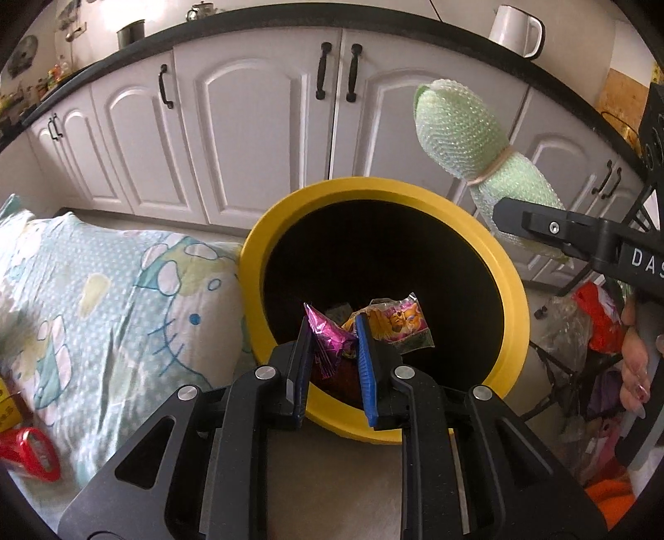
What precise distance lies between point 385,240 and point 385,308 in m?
0.205

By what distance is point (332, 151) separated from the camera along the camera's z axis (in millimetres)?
546

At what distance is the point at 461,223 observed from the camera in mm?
270

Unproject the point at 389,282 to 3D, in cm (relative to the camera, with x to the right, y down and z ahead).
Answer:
(8.6, 2.7, 37.9)

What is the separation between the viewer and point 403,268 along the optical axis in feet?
1.155

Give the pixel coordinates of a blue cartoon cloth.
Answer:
[104,291]

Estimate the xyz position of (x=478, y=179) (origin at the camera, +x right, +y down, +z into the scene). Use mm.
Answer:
(82, -47, 120)

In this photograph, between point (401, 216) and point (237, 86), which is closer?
point (401, 216)

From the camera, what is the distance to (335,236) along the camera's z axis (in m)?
0.313

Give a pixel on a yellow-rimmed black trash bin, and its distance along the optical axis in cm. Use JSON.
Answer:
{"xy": [291, 208], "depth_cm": 24.8}

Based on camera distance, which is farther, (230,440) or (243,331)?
(243,331)

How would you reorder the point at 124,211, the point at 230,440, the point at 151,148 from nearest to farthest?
the point at 230,440
the point at 151,148
the point at 124,211

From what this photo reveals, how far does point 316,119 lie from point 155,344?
522 millimetres

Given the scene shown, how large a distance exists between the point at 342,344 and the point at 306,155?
1.783ft

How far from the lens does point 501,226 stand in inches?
4.66

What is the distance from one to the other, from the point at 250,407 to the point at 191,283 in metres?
0.098

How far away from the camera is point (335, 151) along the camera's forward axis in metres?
0.541

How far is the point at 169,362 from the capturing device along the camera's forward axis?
10.1 centimetres

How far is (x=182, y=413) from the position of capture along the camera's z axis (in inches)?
2.19
